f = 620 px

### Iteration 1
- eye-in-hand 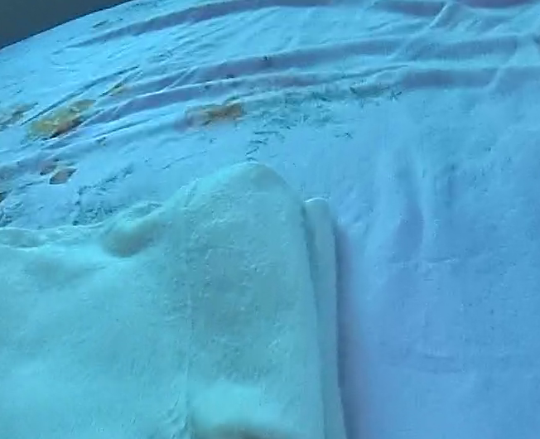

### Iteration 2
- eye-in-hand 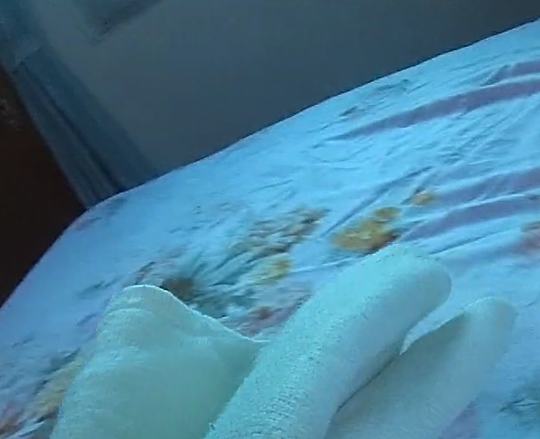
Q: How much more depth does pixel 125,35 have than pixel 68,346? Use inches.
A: roughly 46.7 in
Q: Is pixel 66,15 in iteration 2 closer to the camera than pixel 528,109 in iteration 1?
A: no
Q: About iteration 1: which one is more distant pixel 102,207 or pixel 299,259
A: pixel 102,207
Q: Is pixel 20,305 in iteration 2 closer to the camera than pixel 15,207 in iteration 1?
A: no
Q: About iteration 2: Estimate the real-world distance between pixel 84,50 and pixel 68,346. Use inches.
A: roughly 58.5 in
